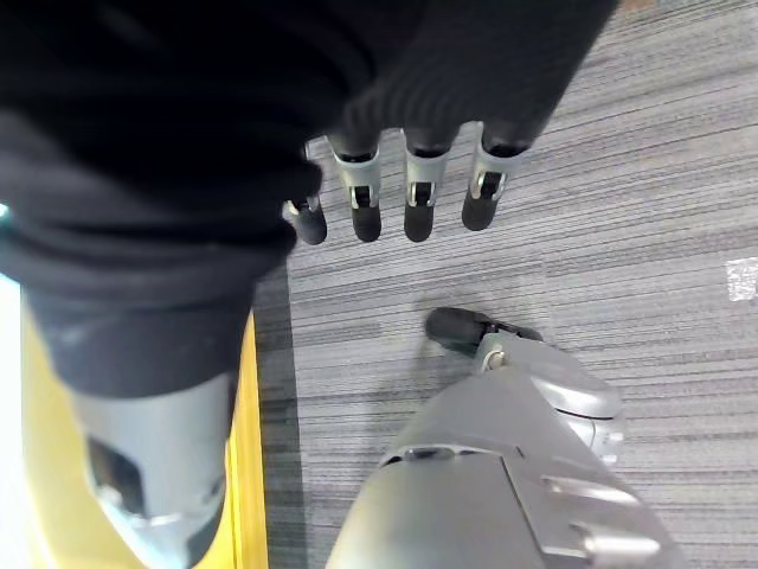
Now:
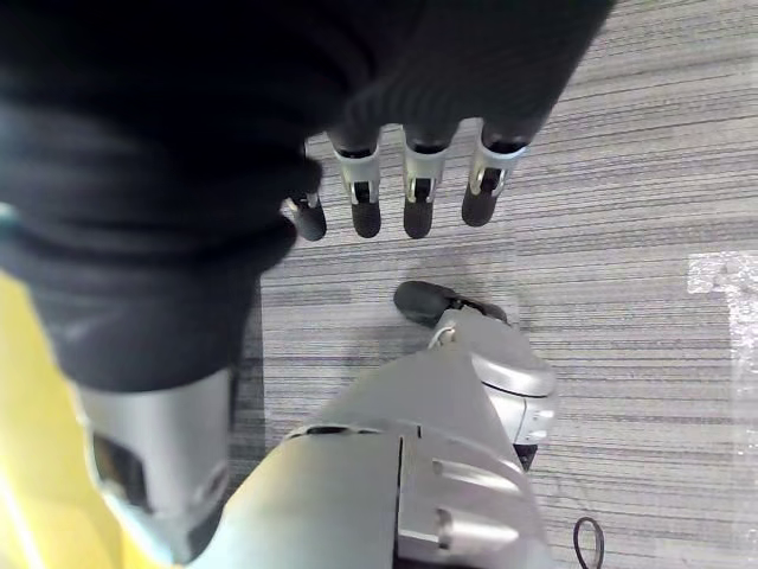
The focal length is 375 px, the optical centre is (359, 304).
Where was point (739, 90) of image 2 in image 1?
[749, 99]
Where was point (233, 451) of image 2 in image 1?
[270, 496]
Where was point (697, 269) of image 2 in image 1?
[736, 276]
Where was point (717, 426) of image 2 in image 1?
out of view
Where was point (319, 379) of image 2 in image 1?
[354, 417]
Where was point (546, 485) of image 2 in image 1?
hidden
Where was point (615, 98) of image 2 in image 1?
[626, 119]
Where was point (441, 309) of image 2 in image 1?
[476, 335]
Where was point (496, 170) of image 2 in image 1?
on the gripper
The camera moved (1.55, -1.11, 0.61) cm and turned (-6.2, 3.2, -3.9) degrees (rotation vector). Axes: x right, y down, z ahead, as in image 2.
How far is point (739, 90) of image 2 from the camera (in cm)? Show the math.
Same point in image 1: (749, 99)
Lens distortion: too large to triangulate
Depth ≈ 47.1 cm
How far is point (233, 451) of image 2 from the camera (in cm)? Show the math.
Same point in image 1: (270, 496)
Lens distortion: small
Corrected for the turn = (270, 496) rotated by (6.2, -3.2, 3.9) degrees = (241, 443)
Disparity in x = 241 - 233 = 8 px, too small to triangulate
Depth ≈ 75.4 cm
